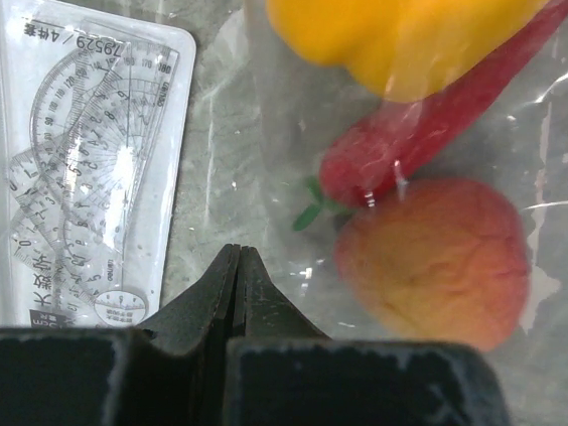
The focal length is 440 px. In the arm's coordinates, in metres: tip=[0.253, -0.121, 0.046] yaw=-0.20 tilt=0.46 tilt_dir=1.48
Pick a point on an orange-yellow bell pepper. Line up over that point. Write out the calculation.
Orange-yellow bell pepper: at (398, 17)
Going straight down, the gripper lands at: (251, 201)
Error right in the picture ≈ 0.042 m
Error up in the picture ≈ 0.075 m
Picture right, in the arm's axes = (cos(yaw), sin(yaw)) = (cos(-0.20), sin(-0.20)) = (0.980, -0.199)
Picture up, in the arm's axes = (-sin(yaw), cos(yaw)) = (0.199, 0.980)
Move = error right · picture right + error up · picture up = 0.042 · (0.980, -0.199) + 0.075 · (0.199, 0.980) = (0.056, 0.065) m
Goal = tip + move = (0.253, -0.121) + (0.056, 0.065) = (0.309, -0.056) m
Distance to move = √(0.056² + 0.065²) = 0.086 m
Lined up before the move (within 0.02 m)? 0.086 ≥ 0.02, so no
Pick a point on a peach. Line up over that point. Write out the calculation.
Peach: at (431, 258)
Going straight down, the gripper lands at: (251, 201)
Error right in the picture ≈ 0.067 m
Error up in the picture ≈ -0.004 m
Picture right, in the arm's axes = (cos(yaw), sin(yaw)) = (cos(-0.20), sin(-0.20)) = (0.980, -0.199)
Picture up, in the arm's axes = (-sin(yaw), cos(yaw)) = (0.199, 0.980)
Move = error right · picture right + error up · picture up = 0.067 · (0.980, -0.199) + (-0.004) · (0.199, 0.980) = (0.065, -0.017) m
Goal = tip + move = (0.253, -0.121) + (0.065, -0.017) = (0.318, -0.138) m
Distance to move = √(0.065² + (-0.017)²) = 0.067 m
Lined up before the move (within 0.02 m)? 0.067 ≥ 0.02, so no
